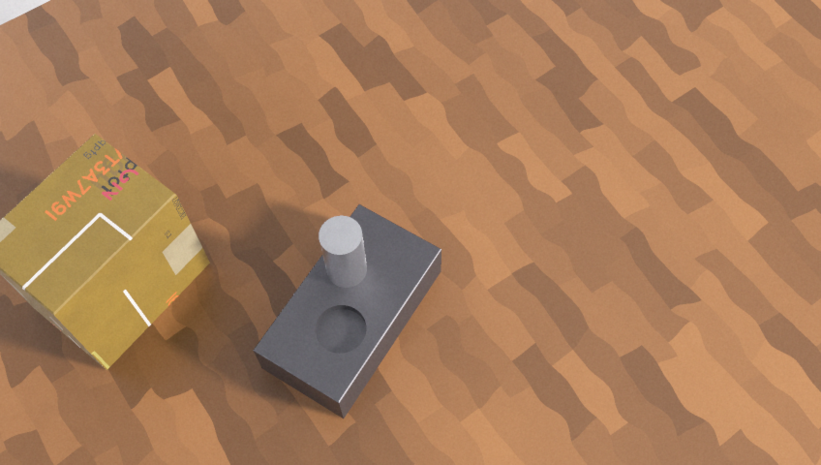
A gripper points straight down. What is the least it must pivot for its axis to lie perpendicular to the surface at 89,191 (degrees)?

0°.

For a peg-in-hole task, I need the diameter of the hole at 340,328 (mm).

27 mm.

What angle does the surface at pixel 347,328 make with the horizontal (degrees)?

0°.

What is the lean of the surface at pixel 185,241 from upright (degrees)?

0°.

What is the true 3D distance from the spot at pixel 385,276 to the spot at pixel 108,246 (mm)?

143 mm.

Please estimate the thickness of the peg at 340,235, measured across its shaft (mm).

22 mm.

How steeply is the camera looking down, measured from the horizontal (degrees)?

64°.

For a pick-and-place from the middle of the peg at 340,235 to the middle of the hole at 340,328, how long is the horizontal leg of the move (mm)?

34 mm.

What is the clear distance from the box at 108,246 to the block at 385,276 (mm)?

63 mm.

